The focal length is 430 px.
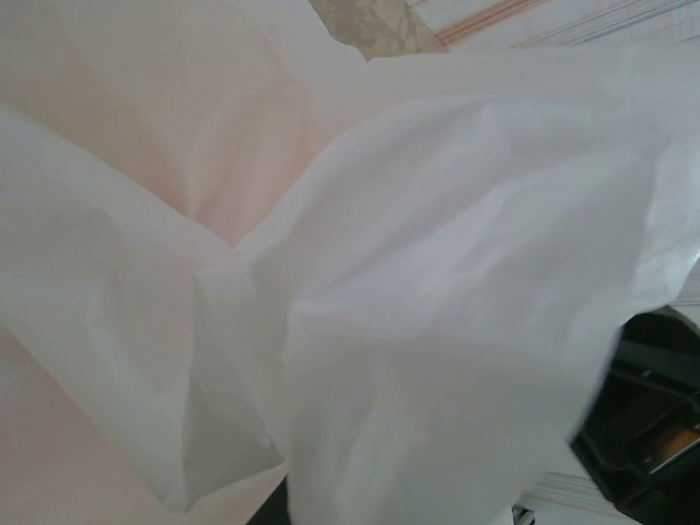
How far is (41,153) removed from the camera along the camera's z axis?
0.659 ft

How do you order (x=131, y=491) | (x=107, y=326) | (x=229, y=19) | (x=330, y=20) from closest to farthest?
1. (x=107, y=326)
2. (x=131, y=491)
3. (x=229, y=19)
4. (x=330, y=20)

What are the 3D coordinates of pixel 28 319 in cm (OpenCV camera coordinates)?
(-14.1, 2.7, 18.8)

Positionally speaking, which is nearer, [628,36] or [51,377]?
[51,377]

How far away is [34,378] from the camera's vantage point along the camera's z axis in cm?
19.9

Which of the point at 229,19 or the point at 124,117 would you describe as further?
the point at 229,19

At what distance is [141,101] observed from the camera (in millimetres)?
256

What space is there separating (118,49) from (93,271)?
13.9cm

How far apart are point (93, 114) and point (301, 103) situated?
0.502 ft

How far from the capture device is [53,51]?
220 mm

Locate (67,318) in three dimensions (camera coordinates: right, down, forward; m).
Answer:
(-0.125, 0.026, 0.189)

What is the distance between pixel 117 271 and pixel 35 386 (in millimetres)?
66

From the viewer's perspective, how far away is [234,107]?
29.9 cm

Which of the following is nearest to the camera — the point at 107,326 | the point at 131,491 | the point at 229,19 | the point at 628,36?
the point at 107,326

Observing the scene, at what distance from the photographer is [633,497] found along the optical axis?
15.7cm

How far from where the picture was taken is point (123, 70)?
249mm

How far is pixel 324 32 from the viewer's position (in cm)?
38.2

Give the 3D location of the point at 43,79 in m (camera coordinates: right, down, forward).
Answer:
(-0.154, -0.092, 0.215)

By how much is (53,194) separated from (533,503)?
0.862 meters

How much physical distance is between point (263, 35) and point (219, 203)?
0.147 metres

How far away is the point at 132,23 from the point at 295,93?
0.395 ft

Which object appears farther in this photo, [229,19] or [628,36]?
[628,36]

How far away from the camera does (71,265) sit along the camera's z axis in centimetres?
19.7
